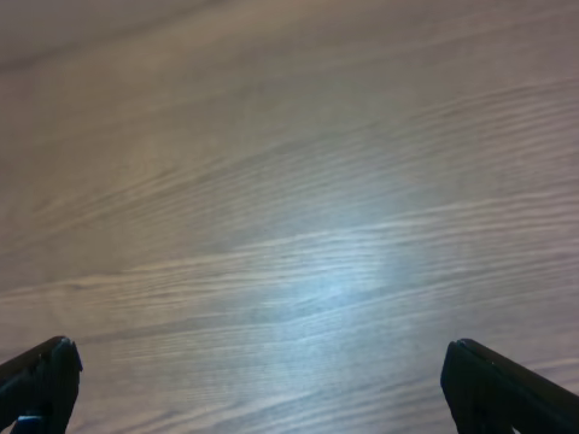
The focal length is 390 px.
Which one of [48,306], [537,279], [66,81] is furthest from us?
[66,81]

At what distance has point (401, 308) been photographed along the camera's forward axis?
0.411 m

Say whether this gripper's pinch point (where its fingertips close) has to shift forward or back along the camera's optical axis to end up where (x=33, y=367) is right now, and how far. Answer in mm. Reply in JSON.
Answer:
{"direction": "back", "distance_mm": 22}

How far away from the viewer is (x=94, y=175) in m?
0.517

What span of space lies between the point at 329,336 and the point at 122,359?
238 millimetres

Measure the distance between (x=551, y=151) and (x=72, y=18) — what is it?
25.62 inches

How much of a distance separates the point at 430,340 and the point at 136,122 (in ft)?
1.496

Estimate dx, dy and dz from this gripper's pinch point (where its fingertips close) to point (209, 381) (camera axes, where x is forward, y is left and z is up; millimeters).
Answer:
(320, 79, -143)

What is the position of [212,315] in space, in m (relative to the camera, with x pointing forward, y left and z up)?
(0.436, 0.087, -0.111)

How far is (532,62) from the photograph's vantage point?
0.470m

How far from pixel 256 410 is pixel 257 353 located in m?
0.055

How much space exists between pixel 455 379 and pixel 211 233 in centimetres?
39.6

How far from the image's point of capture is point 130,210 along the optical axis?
492 millimetres

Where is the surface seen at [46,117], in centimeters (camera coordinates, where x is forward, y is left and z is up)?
(56.3, 36.9, 15.1)

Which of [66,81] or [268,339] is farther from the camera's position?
[66,81]

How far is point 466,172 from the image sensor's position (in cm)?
44.3

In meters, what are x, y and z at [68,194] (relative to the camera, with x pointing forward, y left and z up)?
(0.514, 0.305, 0.031)

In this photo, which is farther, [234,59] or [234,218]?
[234,59]

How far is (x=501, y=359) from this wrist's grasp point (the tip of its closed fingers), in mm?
52

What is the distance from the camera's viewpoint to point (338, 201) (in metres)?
0.454

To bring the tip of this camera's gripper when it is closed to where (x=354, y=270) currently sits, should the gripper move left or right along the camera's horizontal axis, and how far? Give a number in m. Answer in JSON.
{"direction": "right", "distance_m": 0.076}

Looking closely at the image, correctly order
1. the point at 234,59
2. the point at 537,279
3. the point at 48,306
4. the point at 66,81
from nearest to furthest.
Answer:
the point at 537,279 → the point at 48,306 → the point at 234,59 → the point at 66,81

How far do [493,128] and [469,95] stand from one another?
4.9 cm

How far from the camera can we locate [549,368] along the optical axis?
37.7 centimetres

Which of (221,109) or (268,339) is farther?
(221,109)

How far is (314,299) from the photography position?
0.425 meters

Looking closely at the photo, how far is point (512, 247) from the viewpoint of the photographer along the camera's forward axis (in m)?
0.413
